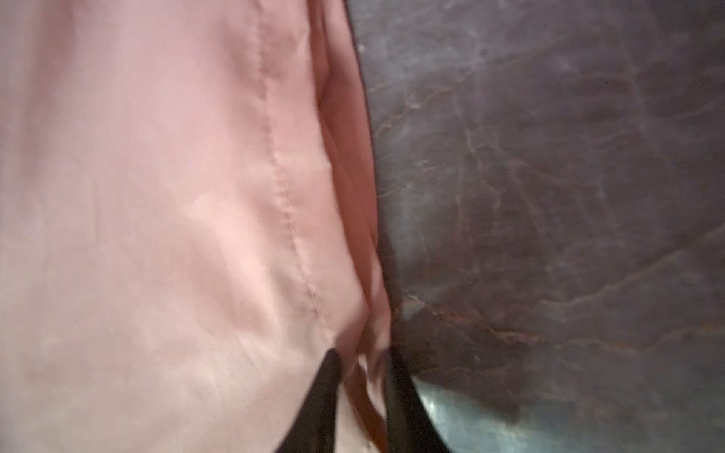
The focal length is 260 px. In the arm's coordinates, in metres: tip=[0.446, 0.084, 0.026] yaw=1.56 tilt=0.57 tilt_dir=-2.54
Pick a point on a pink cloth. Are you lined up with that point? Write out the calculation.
Pink cloth: at (190, 266)
Going straight down, the gripper lands at: (355, 365)
Error right in the image ≈ -0.062 m
Error up in the image ≈ 0.033 m
Image right, in the arm's axes = (cos(yaw), sin(yaw)) = (cos(1.56), sin(1.56)) = (0.011, 1.000)
Image up, in the arm's axes = (-sin(yaw), cos(yaw)) = (-1.000, 0.011)
Move = error right × image right + error up × image up = -0.062 × (0.011, 1.000) + 0.033 × (-1.000, 0.011) = (-0.034, -0.062) m
New position = tip + move = (0.446, 0.084) + (-0.034, -0.062) = (0.412, 0.022) m
Length of the move = √((-0.034)² + (-0.062)²) = 0.071 m
Lined up (within 0.02 m)? 0.071 ≥ 0.02, so no
